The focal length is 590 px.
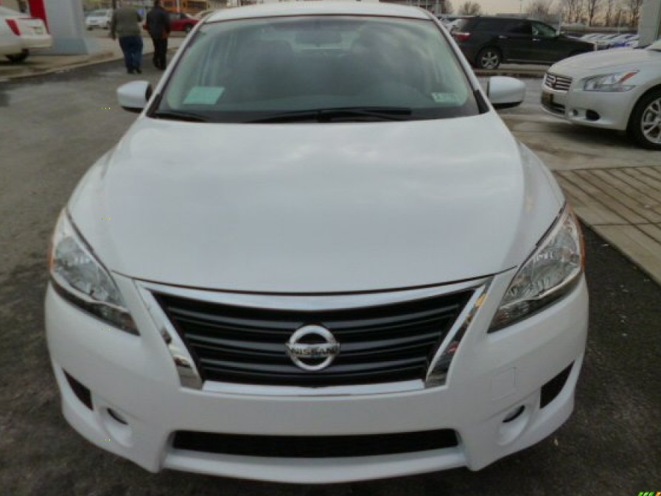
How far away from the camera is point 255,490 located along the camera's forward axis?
1.95 m

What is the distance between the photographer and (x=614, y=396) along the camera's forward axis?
8.03ft

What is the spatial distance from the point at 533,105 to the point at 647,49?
9.18ft

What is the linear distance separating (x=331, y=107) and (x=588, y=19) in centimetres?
8889

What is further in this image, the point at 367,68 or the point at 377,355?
the point at 367,68

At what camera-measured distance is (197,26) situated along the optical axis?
343cm

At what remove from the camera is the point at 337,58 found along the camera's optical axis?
2963mm

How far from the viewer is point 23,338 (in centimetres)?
288

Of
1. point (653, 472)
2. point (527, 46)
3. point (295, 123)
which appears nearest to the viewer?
point (653, 472)

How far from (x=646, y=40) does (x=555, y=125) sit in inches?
444

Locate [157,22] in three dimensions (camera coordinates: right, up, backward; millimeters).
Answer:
(-4172, 5433, -14206)

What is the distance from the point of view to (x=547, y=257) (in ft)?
5.93

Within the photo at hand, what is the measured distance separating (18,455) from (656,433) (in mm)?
2347

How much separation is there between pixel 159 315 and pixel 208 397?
26 centimetres

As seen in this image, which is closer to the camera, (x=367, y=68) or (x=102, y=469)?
(x=102, y=469)

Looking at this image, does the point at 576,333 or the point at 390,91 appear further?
the point at 390,91

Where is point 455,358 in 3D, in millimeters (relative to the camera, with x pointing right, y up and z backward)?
(330, -293, -1567)

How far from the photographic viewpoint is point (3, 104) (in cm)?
916

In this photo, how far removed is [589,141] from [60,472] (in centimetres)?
692

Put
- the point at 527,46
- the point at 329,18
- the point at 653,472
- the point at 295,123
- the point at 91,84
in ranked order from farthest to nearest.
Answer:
the point at 527,46
the point at 91,84
the point at 329,18
the point at 295,123
the point at 653,472

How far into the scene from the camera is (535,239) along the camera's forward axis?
1789mm

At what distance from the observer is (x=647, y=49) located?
7.53 metres

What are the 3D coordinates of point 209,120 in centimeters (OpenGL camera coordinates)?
(-53, 56, -261)
